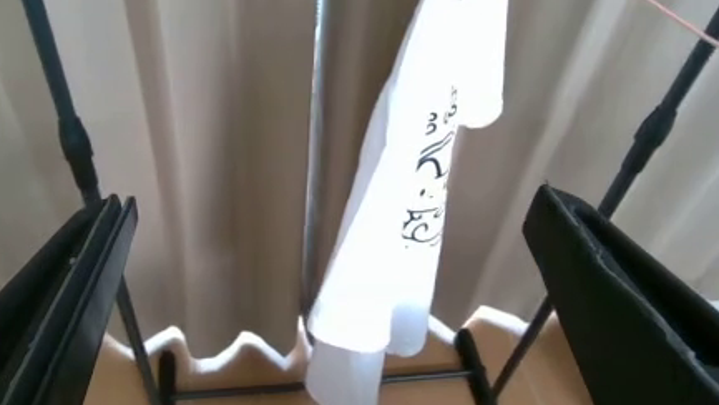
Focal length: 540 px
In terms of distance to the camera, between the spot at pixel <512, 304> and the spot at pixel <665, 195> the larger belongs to the spot at pixel <512, 304>.
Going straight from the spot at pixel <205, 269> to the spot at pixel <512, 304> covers 0.828 m.
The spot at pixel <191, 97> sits 0.788 m from the camera.
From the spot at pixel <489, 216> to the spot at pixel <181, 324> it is 0.730 m.
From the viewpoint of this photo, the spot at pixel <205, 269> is 1.056 m away.
